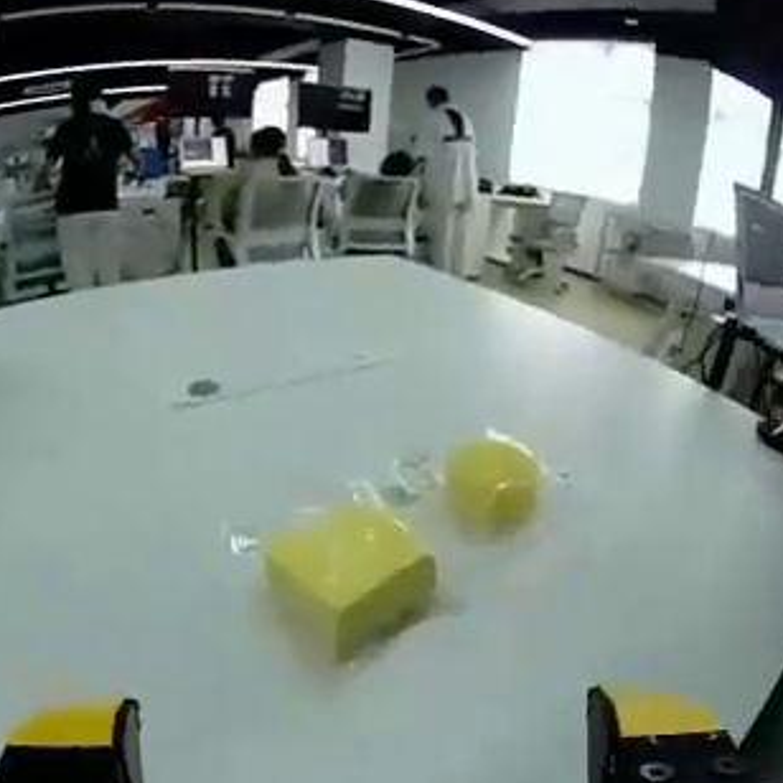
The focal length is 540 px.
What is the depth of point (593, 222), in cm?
449.9
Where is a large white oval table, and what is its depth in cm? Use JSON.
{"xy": [49, 499], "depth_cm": 40.7}
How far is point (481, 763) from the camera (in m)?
0.248
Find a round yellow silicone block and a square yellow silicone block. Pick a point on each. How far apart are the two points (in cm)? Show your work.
Round yellow silicone block: at (497, 476), depth ≈ 42.1 cm
Square yellow silicone block: at (349, 573), depth ≈ 31.5 cm
Difference in the image plane ≈ 12.6 cm
Depth difference = 42.1 - 31.5 = 10.6 cm
Straight-line distance = sqrt(difference in the image plane^2 + depth difference^2) = sqrt(12.6^2 + 10.6^2) = 16.5 cm
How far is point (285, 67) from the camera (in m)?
5.859
